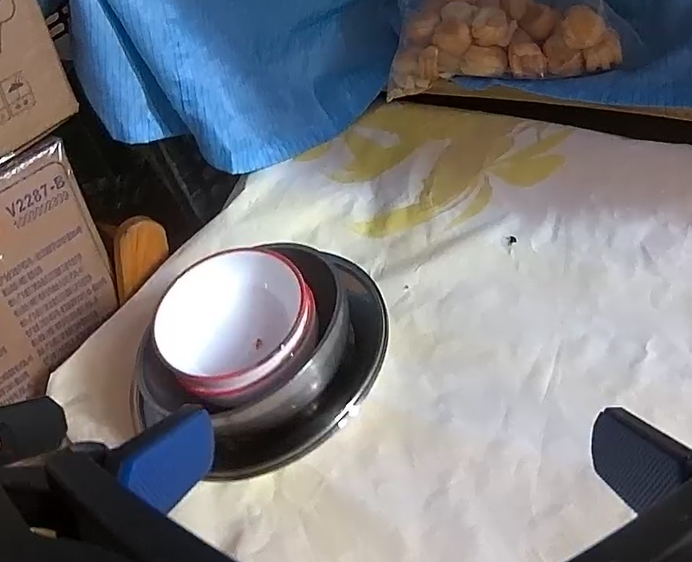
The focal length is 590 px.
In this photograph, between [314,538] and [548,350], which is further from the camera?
[548,350]

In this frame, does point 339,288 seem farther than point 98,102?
No

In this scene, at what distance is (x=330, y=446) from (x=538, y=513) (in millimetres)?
115

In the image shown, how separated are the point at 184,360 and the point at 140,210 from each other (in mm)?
248

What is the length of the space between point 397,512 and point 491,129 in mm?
263

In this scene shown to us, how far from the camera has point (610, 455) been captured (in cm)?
11.4

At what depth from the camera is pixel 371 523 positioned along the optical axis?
27.0 cm

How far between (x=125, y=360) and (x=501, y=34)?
34.7cm

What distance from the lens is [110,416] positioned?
364 mm

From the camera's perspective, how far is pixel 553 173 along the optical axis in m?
0.357

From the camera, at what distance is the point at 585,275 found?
0.322 metres

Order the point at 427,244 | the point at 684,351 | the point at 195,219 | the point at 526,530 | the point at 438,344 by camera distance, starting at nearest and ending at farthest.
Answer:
the point at 526,530, the point at 684,351, the point at 438,344, the point at 427,244, the point at 195,219

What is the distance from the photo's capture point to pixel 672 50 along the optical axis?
32.8 centimetres

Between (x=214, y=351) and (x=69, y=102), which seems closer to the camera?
(x=214, y=351)

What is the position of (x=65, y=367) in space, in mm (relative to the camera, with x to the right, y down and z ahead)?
(-209, 64, 404)

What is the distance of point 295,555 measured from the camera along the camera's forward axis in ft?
0.873

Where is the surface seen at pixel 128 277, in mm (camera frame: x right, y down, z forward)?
(-178, -2, 464)

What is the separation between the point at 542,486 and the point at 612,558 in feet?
0.697

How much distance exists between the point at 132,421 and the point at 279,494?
11.6 centimetres

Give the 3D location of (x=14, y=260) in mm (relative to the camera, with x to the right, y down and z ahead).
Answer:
(-257, -14, 408)

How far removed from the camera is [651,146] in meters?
0.329

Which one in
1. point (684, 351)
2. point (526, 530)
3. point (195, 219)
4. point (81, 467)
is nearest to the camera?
point (81, 467)

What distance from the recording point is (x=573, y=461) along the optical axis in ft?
0.837
